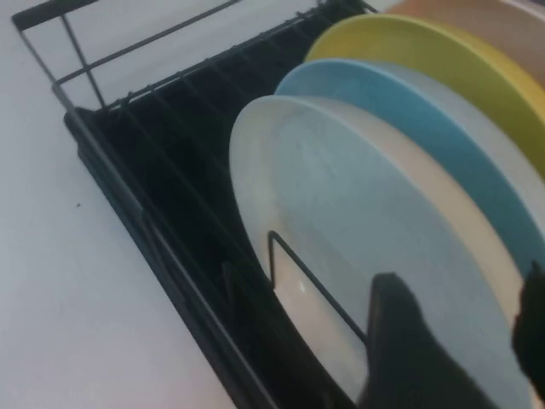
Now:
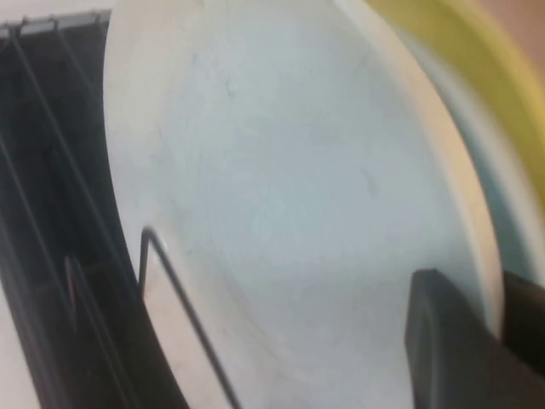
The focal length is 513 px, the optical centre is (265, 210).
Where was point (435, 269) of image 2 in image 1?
moved
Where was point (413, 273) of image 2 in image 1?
moved
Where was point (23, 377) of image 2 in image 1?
[196, 361]
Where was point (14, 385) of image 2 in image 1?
[190, 368]
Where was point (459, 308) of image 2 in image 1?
on the gripper
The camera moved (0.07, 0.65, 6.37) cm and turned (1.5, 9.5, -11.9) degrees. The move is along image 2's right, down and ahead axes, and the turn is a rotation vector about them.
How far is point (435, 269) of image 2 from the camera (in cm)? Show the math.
Same point in image 1: it moved, so can't triangulate
Depth ≈ 11.2 cm
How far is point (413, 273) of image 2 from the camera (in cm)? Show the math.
Same point in image 1: it moved, so can't triangulate
Depth ≈ 11.6 cm
